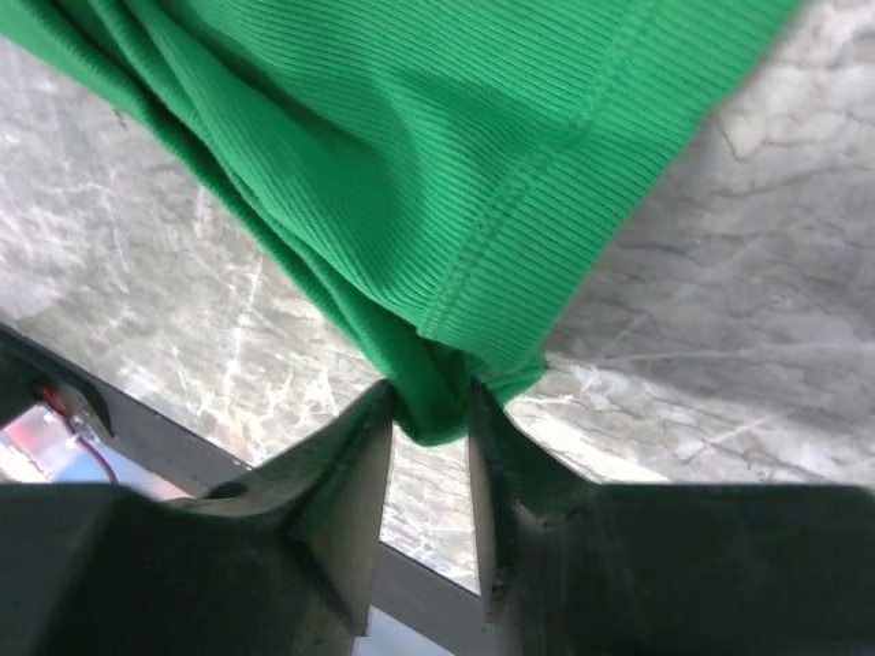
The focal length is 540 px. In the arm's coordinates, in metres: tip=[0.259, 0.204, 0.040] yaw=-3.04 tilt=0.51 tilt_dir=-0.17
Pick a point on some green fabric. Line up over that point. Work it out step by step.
Green fabric: at (435, 160)
Spot straight below the gripper: (428, 391)
Error right in the image ≈ -0.003 m
Error up in the image ≈ 0.063 m
Image right, in the arm's axes = (cos(yaw), sin(yaw)) = (cos(-3.04), sin(-3.04)) = (-0.995, -0.101)
Image up, in the arm's axes = (-sin(yaw), cos(yaw)) = (0.101, -0.995)
Move = error right × image right + error up × image up = -0.003 × (-0.995, -0.101) + 0.063 × (0.101, -0.995) = (0.009, -0.062) m
Goal = tip + move = (0.259, 0.204) + (0.009, -0.062) = (0.268, 0.142) m
Distance to move = √(0.009² + (-0.062)²) = 0.063 m
Lined up to begin with (within 0.02 m)? 0.063 ≥ 0.02, so no
